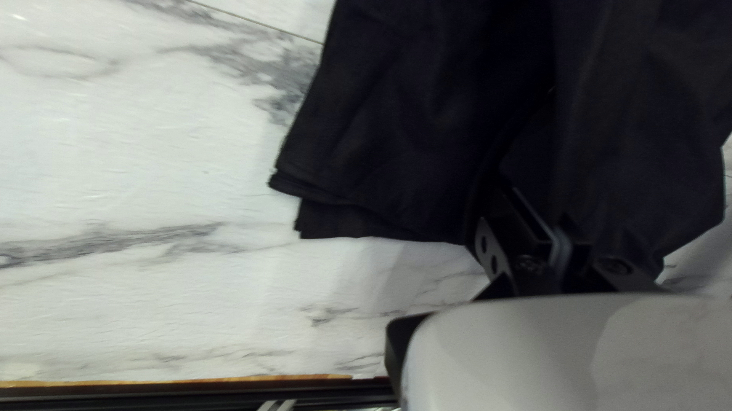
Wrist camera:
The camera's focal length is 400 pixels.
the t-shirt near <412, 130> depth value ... 247 mm
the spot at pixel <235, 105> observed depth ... 218 mm
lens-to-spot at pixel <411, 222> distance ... 277 mm
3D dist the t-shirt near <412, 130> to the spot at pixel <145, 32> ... 150 mm
